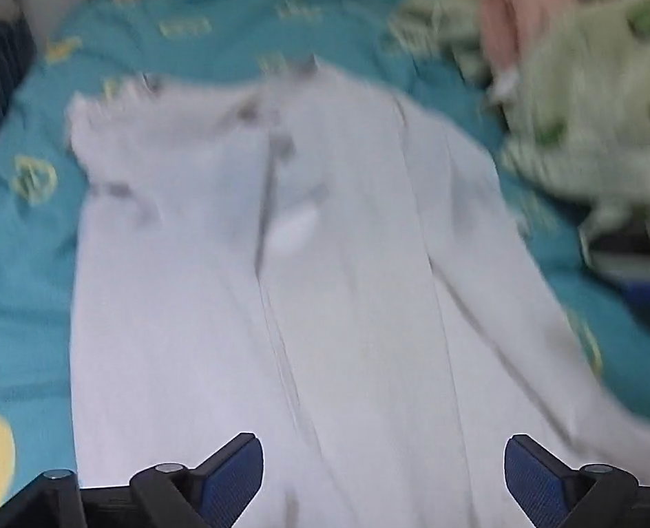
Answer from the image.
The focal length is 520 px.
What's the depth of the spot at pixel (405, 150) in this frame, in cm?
Approximately 45.5 cm
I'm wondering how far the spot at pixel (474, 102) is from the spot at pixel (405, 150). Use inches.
Approximately 9.7 in
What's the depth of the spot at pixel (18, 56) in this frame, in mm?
Approximately 984 mm
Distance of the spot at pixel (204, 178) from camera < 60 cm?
Yes
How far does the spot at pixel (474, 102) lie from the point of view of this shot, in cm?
Approximately 63.9 cm
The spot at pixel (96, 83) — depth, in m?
Approximately 0.568 m
